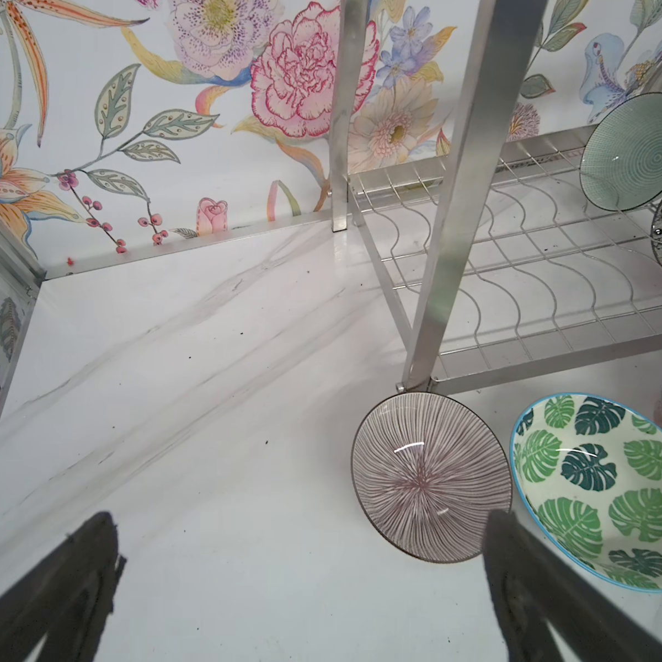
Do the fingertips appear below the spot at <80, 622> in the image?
No.

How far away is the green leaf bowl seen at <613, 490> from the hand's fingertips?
32.5 cm.

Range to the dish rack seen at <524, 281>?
42.6 cm.

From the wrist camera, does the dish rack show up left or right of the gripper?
Right.

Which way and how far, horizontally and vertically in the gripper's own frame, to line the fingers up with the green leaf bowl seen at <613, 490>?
Right: 24.8 cm, down: 15.4 cm.

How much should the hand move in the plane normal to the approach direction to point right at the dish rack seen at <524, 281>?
Right: 26.2 cm, down: 6.4 cm.

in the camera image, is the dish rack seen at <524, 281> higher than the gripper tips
Yes.

